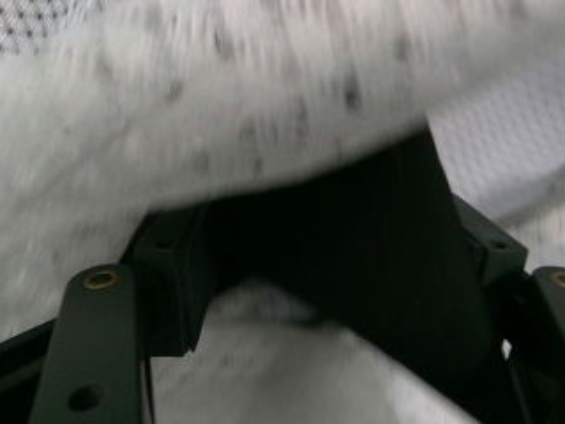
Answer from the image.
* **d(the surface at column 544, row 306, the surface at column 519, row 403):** 1.7 centimeters.
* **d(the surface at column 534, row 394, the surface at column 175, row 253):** 6.7 centimeters.
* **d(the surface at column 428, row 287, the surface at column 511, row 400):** 2.3 centimeters.
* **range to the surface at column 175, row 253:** 7.3 centimeters.
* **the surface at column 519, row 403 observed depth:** 6.4 centimeters.
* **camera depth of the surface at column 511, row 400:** 6.5 centimeters.
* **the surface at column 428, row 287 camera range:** 7.4 centimeters.
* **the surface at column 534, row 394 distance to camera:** 6.3 centimeters.
